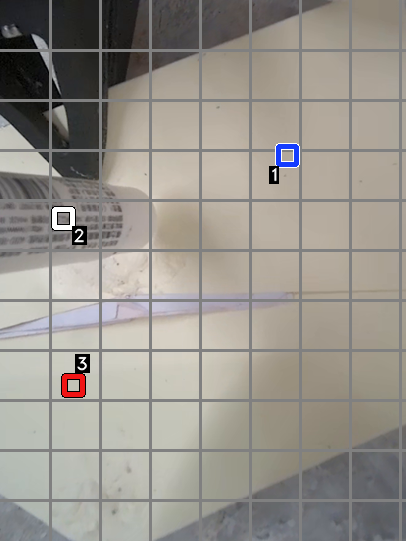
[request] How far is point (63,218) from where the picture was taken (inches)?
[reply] 3.9 in
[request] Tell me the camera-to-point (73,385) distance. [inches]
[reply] 6.8 in
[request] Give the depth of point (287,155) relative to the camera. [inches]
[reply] 5.5 in
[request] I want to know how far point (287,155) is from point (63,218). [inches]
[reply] 3.1 in
